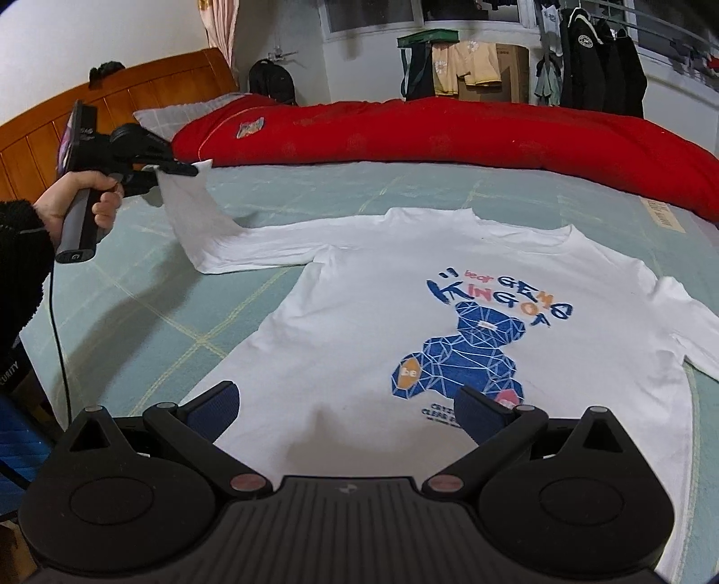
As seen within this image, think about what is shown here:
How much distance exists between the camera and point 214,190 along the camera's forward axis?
0.77 meters

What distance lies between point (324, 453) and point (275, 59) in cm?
235.1

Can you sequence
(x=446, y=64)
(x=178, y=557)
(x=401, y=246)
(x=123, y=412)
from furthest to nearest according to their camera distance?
(x=446, y=64) → (x=401, y=246) → (x=123, y=412) → (x=178, y=557)

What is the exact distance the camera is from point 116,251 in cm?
57.1

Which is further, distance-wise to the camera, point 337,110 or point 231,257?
point 337,110

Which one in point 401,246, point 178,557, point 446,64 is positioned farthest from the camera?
point 446,64

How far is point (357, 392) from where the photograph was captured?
0.800 feet

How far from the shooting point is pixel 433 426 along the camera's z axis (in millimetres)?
211

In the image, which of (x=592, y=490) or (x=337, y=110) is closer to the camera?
(x=592, y=490)

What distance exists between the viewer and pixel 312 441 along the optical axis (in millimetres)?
218

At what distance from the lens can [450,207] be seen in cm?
47.8

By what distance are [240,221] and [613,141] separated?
773 millimetres

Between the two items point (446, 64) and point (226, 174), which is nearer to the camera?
point (226, 174)

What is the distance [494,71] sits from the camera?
1.24 m

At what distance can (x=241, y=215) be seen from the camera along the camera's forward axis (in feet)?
1.90

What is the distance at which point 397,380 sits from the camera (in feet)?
0.81

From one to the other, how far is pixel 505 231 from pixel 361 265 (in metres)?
0.19

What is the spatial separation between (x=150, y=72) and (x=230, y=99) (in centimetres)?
43.7

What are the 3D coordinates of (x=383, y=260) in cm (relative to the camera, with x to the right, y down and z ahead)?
(3.8, -5.3, 36.9)

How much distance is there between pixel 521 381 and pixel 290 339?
198 millimetres

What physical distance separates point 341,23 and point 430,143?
2250 mm

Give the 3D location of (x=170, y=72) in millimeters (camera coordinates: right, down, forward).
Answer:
(-825, -1088, 1088)

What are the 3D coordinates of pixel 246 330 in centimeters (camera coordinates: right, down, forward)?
(-10.2, 2.2, 32.1)
